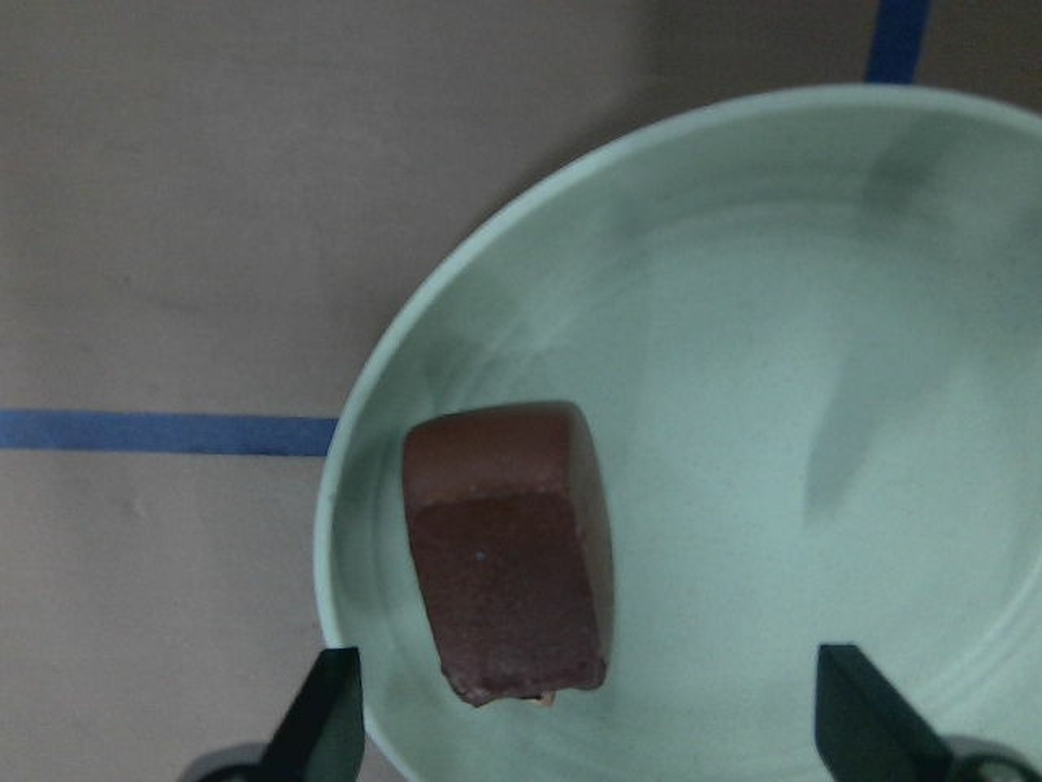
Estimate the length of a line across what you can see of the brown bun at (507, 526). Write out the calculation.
Actual size ~ 5.7 cm
Opposite edges: (490, 408), (532, 699)
Apparent size = sqrt((532 - 490)**2 + (699 - 408)**2) = 294 px
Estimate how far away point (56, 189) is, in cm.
14.6
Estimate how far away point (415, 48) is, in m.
0.14
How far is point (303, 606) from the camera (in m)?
0.19
